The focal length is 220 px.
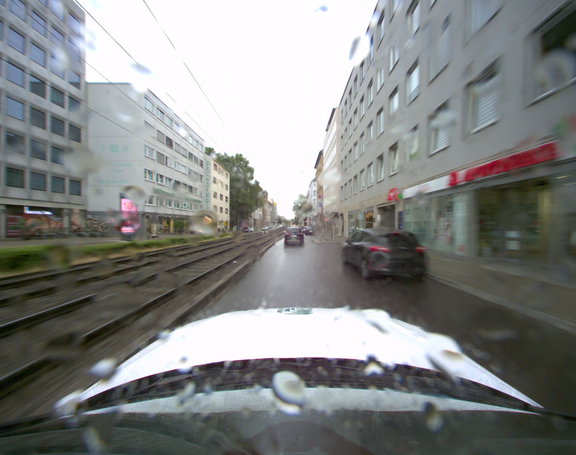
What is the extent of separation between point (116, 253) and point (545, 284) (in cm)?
1550

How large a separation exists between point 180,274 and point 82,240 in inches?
857

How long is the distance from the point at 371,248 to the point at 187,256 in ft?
32.1

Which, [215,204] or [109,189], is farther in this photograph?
[215,204]

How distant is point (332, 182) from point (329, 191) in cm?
304

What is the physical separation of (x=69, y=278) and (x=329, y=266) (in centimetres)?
859

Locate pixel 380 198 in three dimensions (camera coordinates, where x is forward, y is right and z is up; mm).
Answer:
(15494, 6384, 1994)

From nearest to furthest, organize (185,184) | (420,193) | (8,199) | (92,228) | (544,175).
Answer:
(544,175) → (420,193) → (8,199) → (92,228) → (185,184)

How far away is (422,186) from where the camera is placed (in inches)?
408

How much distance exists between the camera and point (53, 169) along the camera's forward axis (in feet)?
79.5

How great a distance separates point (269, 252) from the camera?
13.1 metres

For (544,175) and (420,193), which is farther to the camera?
(420,193)

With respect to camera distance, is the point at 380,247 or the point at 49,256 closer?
the point at 380,247

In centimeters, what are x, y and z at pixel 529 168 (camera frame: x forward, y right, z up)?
(562, 620, 148)

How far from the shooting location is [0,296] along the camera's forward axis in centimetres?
520

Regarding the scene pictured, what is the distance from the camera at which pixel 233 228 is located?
6475 cm

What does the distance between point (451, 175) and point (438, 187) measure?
1.00 m

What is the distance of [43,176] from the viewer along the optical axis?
76.6 ft

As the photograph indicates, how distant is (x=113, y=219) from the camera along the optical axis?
28153mm

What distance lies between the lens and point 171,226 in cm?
3519

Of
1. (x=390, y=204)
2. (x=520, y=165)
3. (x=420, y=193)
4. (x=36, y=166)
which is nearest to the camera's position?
(x=520, y=165)

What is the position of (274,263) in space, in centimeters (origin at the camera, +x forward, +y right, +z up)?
(898, -75, -155)

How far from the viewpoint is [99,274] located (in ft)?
24.8
